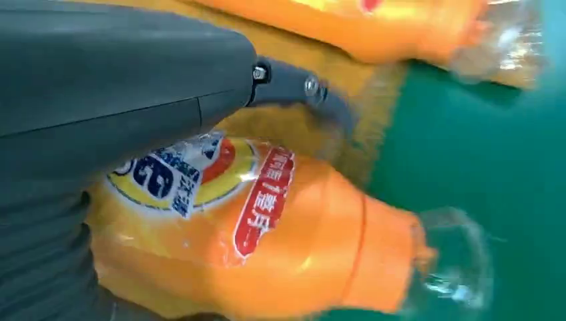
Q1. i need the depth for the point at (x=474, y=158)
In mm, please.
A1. about 187 millimeters

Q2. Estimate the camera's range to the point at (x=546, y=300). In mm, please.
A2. about 143 millimeters

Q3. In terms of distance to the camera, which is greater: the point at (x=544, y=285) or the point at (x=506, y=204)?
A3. the point at (x=506, y=204)

